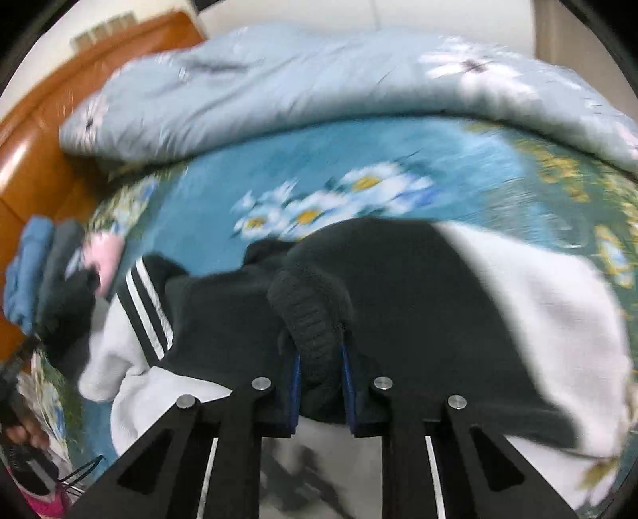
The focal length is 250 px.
1. Tell me if the surface at (361, 378) is farther away than the surface at (279, 218). Yes or no?
no
2. Under 600 mm from the camera, the surface at (300, 228)? Yes or no?
yes
3. Would you say the surface at (426, 144) sits under 200 mm away from the camera? Yes or no?
no
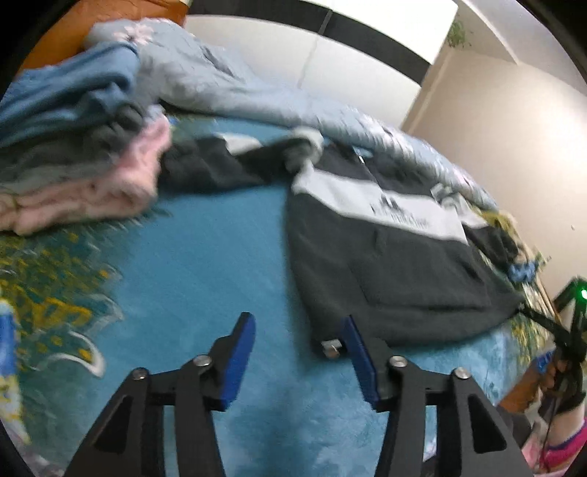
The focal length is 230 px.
4. Tell me if the surface at (180, 222) is farther away than the surface at (392, 153). Yes or no?
no
5. Under 300 mm from the camera, the surface at (337, 154)? Yes or no?
no
6. Would you say the surface at (178, 269) sits under 200 mm away from the camera? Yes or no?
yes
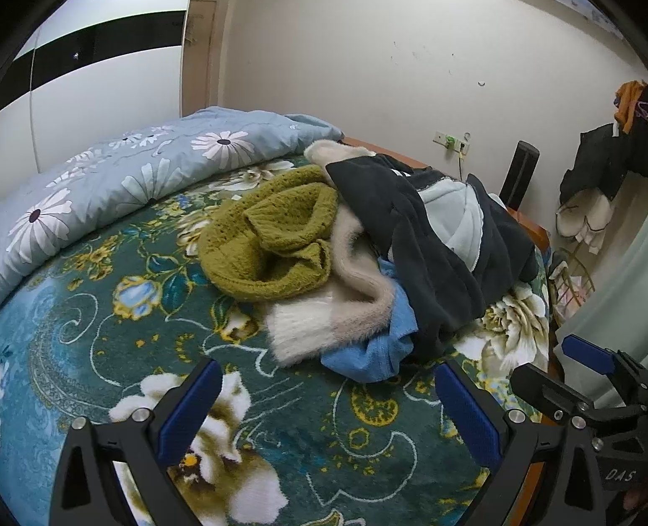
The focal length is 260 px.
7. Tell me if the surface at (418, 472) is farther away than the surface at (441, 160). Yes or no?
no
8. Under 80 mm from the camera, the surface at (425, 310)? Yes or no?
no
9. Would you say the surface at (433, 487) sits under 60 mm away from the camera? Yes or no?
no
